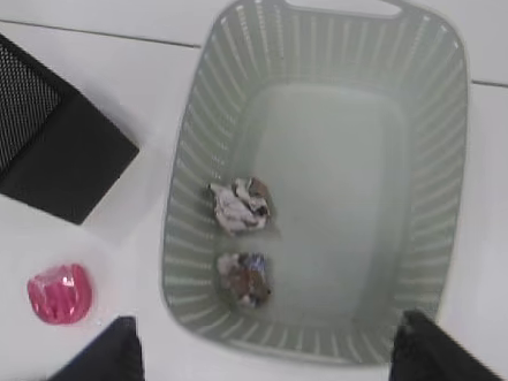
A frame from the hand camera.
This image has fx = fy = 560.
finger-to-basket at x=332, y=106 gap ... 30.5 cm
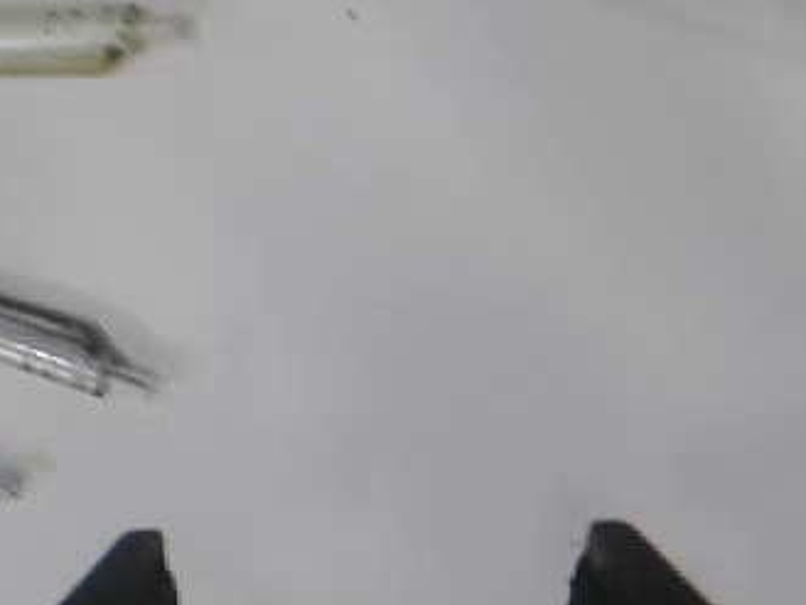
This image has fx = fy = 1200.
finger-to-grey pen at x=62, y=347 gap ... 17.8 cm
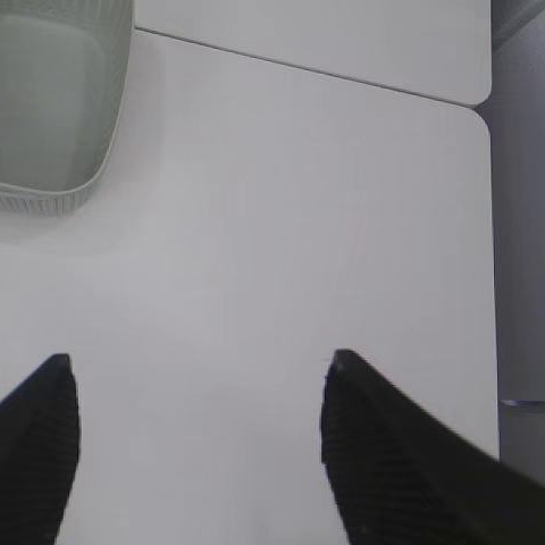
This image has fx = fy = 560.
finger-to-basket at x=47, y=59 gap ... 44.4 cm
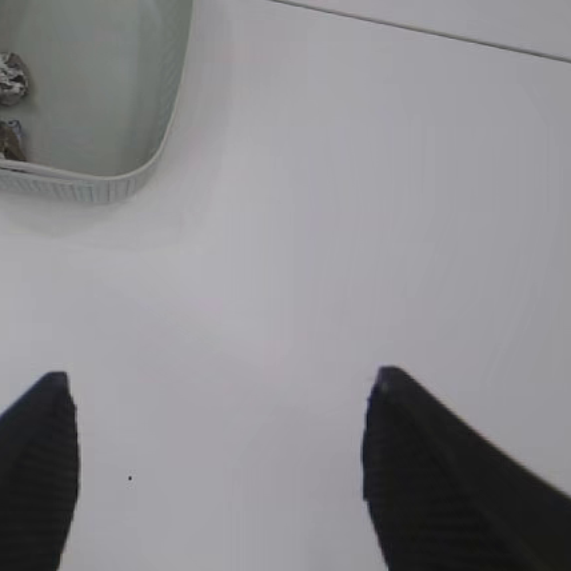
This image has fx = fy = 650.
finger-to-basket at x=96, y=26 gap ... 43.9 cm
